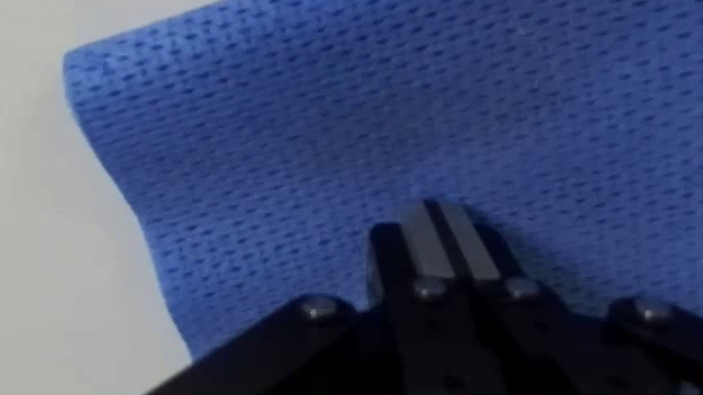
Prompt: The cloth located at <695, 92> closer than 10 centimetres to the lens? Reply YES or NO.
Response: NO

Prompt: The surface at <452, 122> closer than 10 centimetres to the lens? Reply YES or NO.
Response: NO

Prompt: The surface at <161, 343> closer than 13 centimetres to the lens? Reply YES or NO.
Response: NO

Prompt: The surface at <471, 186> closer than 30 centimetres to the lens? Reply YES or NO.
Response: YES

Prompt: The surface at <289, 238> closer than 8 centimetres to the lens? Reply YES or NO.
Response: NO

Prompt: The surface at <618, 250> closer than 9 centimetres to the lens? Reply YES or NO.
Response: NO

